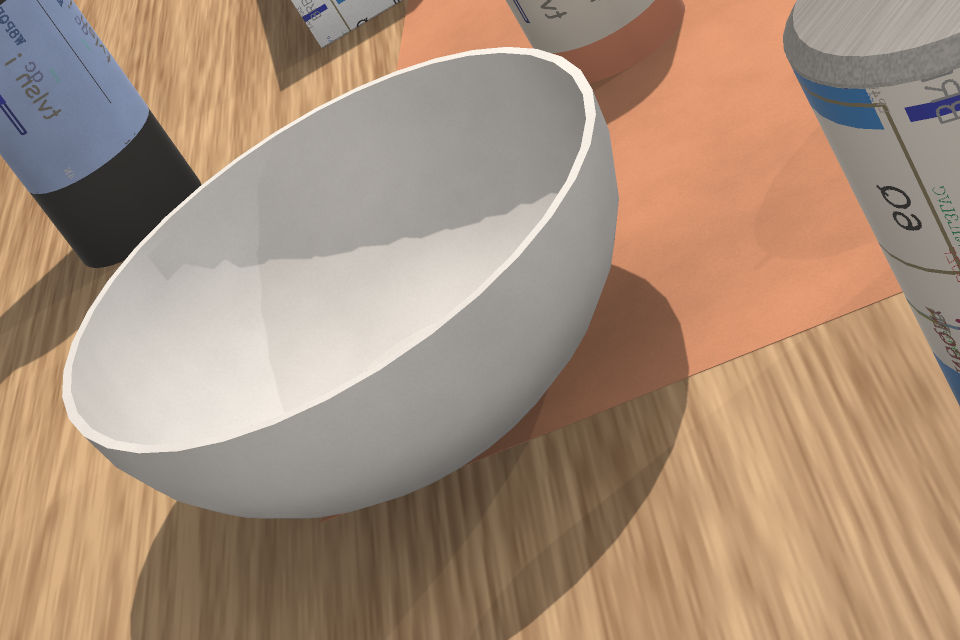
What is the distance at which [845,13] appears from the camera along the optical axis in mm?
402

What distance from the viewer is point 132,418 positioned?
576mm

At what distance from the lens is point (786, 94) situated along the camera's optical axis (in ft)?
2.035

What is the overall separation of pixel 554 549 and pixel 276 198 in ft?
0.616

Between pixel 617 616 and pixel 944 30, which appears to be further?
pixel 617 616

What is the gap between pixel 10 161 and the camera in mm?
771

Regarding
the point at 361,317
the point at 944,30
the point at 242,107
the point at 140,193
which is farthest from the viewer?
the point at 242,107

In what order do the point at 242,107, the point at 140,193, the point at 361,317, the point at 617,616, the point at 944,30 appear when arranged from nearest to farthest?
1. the point at 944,30
2. the point at 617,616
3. the point at 361,317
4. the point at 140,193
5. the point at 242,107

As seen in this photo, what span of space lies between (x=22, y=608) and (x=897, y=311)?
0.957 ft

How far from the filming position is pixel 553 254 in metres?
0.493

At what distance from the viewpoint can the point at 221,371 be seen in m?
0.611

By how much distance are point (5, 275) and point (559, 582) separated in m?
0.431

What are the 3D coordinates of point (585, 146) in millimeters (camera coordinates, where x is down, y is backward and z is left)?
(-46, -512, -28)

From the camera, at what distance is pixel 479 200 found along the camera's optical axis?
2.022 feet

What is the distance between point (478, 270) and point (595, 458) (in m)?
0.113

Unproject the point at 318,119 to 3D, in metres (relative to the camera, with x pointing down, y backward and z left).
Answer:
(-0.065, -0.626, 0.053)

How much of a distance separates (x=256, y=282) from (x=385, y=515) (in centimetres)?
11.4

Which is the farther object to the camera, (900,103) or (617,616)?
(617,616)

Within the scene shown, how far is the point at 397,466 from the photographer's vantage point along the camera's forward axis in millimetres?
500

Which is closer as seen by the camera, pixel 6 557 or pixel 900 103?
pixel 900 103

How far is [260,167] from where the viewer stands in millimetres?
628

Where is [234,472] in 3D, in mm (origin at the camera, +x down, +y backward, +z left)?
(39, -495, 63)
